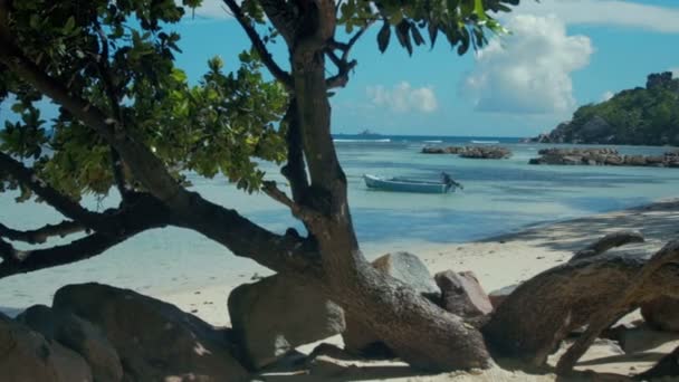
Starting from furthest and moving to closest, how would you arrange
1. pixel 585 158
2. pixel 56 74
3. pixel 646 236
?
pixel 585 158
pixel 646 236
pixel 56 74

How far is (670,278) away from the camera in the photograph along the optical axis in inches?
177

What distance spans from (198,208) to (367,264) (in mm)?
1071

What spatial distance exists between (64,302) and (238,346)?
3.71 feet

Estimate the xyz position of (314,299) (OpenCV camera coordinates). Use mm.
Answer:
(-166, 717, 5371)

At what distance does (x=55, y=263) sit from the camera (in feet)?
16.4

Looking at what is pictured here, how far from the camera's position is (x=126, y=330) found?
4.86 metres

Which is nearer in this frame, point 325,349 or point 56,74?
point 56,74

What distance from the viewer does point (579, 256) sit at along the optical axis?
17.3ft

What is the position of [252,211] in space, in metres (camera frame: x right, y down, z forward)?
(-2.23, 0.53, 20.98)

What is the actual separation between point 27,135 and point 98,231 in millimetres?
726

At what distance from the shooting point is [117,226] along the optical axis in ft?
16.3

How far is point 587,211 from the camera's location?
22688 mm

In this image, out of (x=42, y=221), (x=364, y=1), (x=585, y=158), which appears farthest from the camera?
(x=585, y=158)

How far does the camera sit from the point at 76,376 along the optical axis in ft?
12.9

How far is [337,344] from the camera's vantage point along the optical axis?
20.9 ft

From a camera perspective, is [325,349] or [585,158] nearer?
[325,349]

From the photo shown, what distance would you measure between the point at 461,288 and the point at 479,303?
200 millimetres

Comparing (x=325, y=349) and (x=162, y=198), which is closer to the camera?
(x=162, y=198)

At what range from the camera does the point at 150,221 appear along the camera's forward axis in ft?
16.3

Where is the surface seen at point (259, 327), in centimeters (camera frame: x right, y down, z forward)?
(-52, 89, 529)

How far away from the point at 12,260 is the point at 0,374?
1.36 m

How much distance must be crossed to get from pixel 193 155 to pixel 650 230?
11.9m
